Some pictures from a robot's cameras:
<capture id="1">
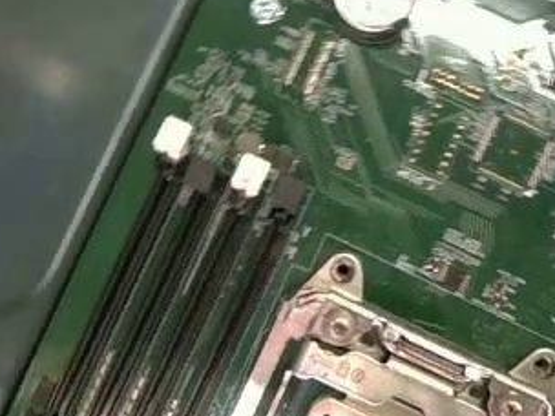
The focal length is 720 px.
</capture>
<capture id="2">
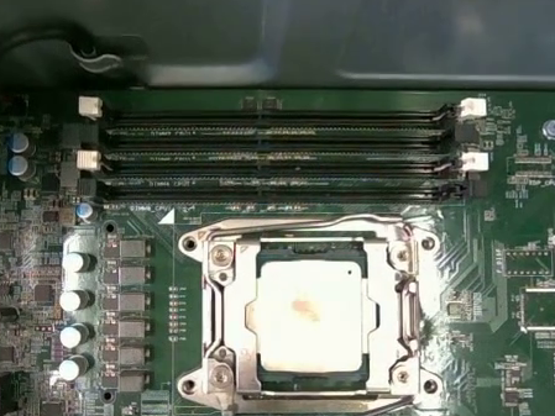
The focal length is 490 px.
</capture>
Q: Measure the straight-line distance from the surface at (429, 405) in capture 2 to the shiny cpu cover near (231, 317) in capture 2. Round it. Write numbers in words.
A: eight centimetres
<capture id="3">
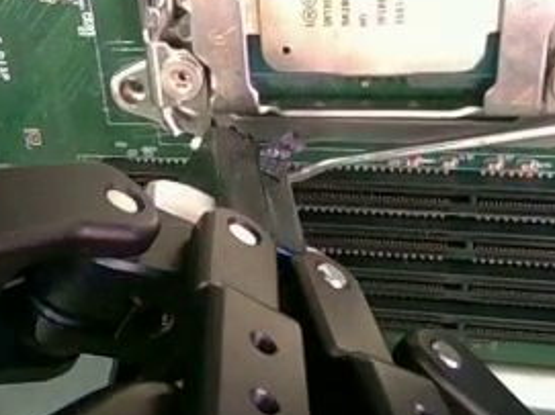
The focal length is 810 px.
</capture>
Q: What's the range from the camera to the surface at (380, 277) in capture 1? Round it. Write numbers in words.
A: eighteen centimetres
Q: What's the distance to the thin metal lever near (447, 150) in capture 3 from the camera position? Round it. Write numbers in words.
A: sixteen centimetres
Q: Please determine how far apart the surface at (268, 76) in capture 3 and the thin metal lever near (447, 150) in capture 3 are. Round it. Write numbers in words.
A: four centimetres
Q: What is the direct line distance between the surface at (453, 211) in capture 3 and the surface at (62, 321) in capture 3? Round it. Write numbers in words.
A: nine centimetres
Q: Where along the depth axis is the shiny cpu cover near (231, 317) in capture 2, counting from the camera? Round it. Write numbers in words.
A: eighteen centimetres
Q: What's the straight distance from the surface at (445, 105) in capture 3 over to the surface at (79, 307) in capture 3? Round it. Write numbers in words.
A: eight centimetres
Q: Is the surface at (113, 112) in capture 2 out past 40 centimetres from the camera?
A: no
